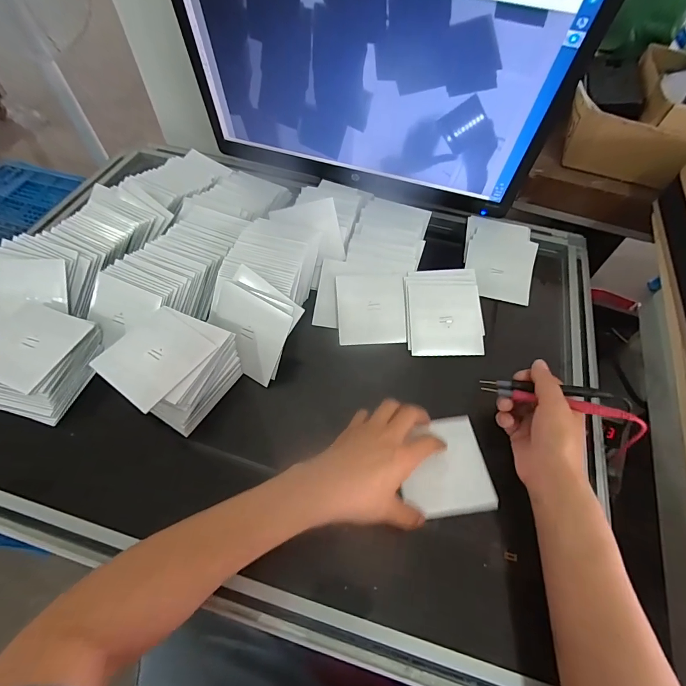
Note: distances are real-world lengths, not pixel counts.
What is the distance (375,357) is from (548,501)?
0.232 metres

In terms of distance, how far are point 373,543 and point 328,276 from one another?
0.471 meters

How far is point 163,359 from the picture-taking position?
0.370 meters

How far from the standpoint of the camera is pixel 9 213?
0.940 m

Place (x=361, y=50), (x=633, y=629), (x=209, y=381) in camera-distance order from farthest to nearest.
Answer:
(x=361, y=50), (x=209, y=381), (x=633, y=629)

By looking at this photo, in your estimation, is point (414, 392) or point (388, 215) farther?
point (388, 215)

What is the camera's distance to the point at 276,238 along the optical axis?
477mm

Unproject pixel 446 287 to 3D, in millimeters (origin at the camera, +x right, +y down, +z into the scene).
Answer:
(131, -70, 475)

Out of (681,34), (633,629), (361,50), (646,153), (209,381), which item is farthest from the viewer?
(681,34)

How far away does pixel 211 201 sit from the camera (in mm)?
542

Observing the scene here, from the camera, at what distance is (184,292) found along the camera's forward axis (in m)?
0.437

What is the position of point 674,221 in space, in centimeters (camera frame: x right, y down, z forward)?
(42.1, -15.5, 47.4)

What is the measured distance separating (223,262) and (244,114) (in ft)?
0.897

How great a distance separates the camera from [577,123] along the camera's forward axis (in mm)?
536

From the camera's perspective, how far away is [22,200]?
3.122 feet

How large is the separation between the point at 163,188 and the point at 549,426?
0.581m

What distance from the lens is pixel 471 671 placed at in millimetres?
305

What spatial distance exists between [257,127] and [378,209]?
0.227 m

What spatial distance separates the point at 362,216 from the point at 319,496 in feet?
1.300

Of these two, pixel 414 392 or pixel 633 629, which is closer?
pixel 633 629

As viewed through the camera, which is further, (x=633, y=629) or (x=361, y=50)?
(x=361, y=50)

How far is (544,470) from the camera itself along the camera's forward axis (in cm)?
32.4

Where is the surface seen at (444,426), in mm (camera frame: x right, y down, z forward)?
(109, 89, 400)
